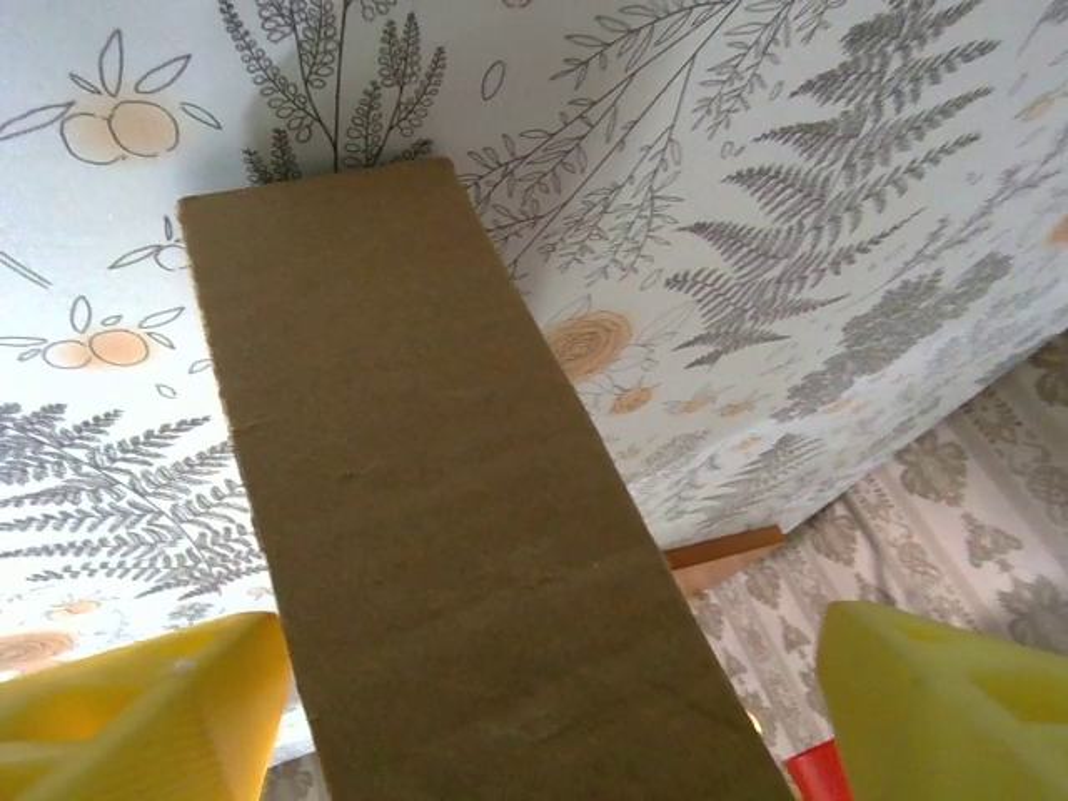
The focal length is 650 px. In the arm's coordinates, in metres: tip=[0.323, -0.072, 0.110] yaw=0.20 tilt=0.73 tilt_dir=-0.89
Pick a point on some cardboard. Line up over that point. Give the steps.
Cardboard: pixel (498, 643)
Where the gripper would land: (369, 196)
Offset right in the image ≈ -0.006 m (as if seen from straight overhead; perspective puts the point's pixel right of the landing spot)
Offset up in the image ≈ 0.014 m (as if seen from straight overhead; perspective puts the point's pixel below the landing spot)
Image right, in the arm's axes = (cos(yaw), sin(yaw)) = (cos(0.20), sin(0.20)) = (0.980, 0.199)
Image up, in the arm's axes = (-sin(yaw), cos(yaw)) = (-0.199, 0.980)
Move = offset right × image right + offset up × image up = -0.006 × (0.980, 0.199) + 0.014 × (-0.199, 0.980) = (-0.009, 0.013) m
Target = tip + move = (0.323, -0.072) + (-0.009, 0.013) = (0.314, -0.059) m
Distance to move = √((-0.009)² + 0.013²) = 0.016 m
Lined up before moving (within 0.02 m)? 0.016 < 0.02, so yes
